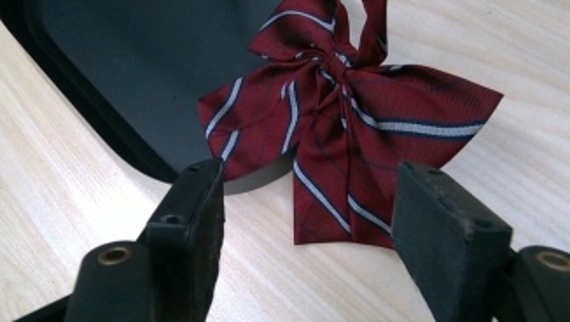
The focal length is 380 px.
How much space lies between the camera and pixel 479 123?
0.14 m

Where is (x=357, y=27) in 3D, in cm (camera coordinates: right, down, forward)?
(4.4, -8.2, 23.3)

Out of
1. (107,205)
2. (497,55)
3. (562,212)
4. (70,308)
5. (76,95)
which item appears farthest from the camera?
(76,95)

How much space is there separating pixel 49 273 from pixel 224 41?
0.18m

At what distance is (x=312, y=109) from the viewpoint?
0.19 meters

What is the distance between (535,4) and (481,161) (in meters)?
0.10

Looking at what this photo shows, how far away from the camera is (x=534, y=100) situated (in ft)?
0.66

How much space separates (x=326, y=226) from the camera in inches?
7.75

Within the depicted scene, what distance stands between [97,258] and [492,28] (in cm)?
23.2

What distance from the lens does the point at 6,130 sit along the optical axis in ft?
0.89

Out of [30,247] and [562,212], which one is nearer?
[562,212]

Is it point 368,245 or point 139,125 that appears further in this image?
point 139,125

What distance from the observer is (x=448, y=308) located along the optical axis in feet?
0.25

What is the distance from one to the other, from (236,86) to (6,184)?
18.0 cm

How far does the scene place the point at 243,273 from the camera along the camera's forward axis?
20.8 cm

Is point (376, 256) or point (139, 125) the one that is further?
point (139, 125)

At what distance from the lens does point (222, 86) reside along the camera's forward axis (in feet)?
0.78

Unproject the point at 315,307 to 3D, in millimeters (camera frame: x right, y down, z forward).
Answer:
(16, 75, 197)

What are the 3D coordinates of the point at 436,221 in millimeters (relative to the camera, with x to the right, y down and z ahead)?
(32, 13, 81)

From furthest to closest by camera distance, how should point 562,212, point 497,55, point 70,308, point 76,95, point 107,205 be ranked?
point 76,95
point 107,205
point 497,55
point 562,212
point 70,308

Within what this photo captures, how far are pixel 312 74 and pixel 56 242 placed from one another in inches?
7.52

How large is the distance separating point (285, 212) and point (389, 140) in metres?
0.08

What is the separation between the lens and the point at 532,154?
196 millimetres
